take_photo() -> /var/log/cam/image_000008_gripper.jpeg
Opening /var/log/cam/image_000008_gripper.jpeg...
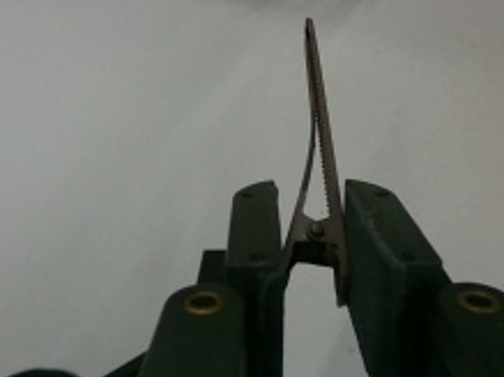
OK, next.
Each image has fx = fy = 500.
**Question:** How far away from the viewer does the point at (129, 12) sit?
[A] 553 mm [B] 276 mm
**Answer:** [B]

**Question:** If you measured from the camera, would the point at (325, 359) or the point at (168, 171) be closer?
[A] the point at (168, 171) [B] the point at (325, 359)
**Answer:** [B]

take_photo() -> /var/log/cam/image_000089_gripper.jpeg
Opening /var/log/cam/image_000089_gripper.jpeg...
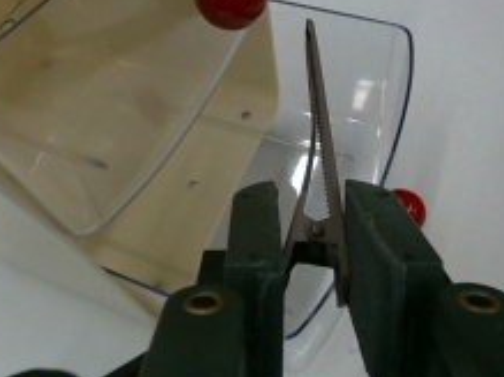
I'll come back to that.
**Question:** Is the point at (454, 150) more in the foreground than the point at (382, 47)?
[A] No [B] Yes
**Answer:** [A]

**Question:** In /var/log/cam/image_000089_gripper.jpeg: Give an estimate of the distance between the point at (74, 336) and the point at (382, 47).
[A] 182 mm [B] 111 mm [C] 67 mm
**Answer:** [A]

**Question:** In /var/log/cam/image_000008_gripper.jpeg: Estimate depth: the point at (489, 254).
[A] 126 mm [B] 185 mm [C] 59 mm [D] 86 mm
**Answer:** [B]

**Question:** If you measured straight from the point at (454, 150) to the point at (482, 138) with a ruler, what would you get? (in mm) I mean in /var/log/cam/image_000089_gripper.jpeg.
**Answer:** 16 mm

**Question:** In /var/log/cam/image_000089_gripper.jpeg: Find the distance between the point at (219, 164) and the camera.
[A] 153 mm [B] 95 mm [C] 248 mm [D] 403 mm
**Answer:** [C]

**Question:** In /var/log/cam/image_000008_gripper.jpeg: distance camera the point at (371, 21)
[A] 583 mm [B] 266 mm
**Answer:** [B]

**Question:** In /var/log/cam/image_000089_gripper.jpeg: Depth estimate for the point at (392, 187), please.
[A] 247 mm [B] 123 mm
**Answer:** [A]

